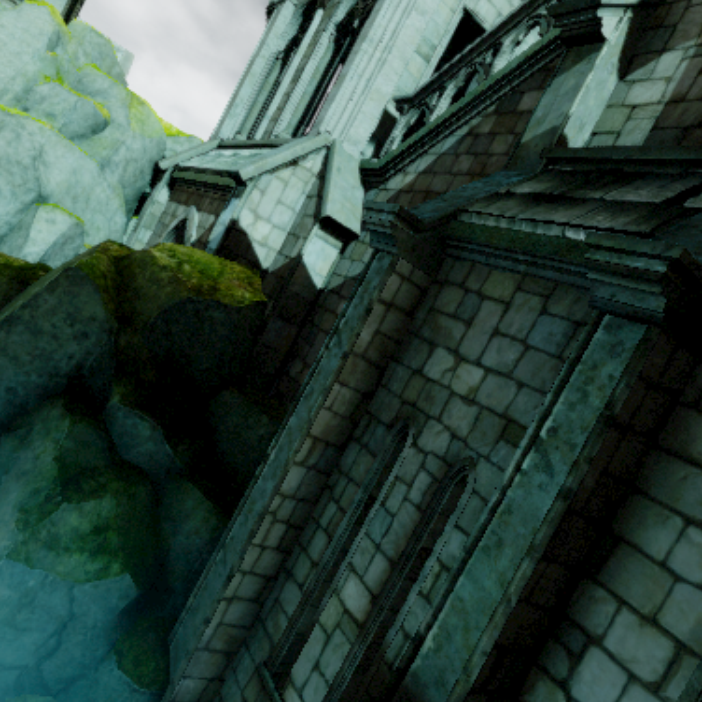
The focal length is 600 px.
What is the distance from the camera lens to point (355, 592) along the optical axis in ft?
18.8

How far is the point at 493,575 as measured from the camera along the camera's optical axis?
399 cm

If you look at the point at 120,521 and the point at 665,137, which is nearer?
the point at 665,137

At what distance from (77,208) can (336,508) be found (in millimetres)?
12066

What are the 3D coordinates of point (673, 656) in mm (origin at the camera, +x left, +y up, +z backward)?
(-1918, -1818, -3489)

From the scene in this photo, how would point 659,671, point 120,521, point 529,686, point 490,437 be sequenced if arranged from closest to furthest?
point 659,671 < point 529,686 < point 490,437 < point 120,521

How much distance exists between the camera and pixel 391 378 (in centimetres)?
658

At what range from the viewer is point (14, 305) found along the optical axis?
7638mm

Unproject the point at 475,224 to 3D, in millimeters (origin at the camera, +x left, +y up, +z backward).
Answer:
(-1283, 1288, -6143)

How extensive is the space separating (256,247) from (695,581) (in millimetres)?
8866

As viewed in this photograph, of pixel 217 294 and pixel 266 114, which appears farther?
pixel 266 114

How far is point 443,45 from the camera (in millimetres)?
11588

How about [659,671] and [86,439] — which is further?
[86,439]

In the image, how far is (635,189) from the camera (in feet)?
17.7

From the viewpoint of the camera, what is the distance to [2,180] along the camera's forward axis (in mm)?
14192

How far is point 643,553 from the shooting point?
385 centimetres

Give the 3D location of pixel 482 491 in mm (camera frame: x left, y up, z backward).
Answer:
(-1121, -1200, -5025)

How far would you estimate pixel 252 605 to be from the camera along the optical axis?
669cm

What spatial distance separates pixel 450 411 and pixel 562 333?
128cm

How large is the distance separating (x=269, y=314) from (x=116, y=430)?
3.65 meters

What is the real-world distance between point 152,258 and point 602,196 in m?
5.91

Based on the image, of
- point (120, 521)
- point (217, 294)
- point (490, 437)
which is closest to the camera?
point (490, 437)

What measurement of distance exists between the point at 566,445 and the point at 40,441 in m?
5.85
